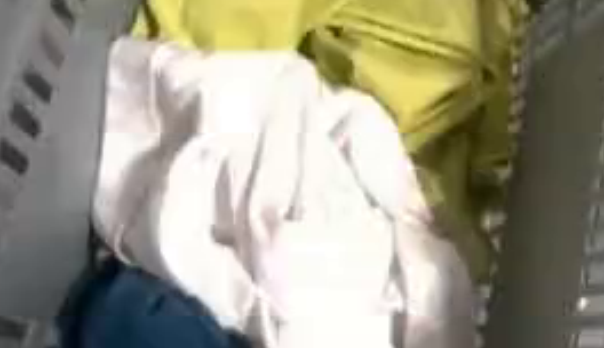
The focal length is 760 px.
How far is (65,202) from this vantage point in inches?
19.37

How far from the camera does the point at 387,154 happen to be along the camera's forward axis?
53.7 cm

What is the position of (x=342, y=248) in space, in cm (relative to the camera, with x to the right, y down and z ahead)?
(2.8, 4.9, 50.5)

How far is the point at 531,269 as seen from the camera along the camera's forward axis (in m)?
0.50

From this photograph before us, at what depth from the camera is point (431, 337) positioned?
512 mm

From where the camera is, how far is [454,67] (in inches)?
22.59

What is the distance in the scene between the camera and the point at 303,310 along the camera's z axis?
49.0cm

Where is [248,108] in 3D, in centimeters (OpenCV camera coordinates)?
(-3.2, -4.2, 51.9)

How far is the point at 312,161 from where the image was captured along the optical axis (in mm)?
515

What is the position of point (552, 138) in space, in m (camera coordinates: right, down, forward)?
(0.179, -0.027, 0.523)

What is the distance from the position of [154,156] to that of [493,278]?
0.25m

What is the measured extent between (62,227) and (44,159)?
56 millimetres

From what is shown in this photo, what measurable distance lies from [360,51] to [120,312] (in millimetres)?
243

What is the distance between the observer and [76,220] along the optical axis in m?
0.51

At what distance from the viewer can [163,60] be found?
526 millimetres

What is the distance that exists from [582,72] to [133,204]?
0.31 m

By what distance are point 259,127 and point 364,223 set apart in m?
0.09

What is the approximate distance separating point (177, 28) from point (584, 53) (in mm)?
285
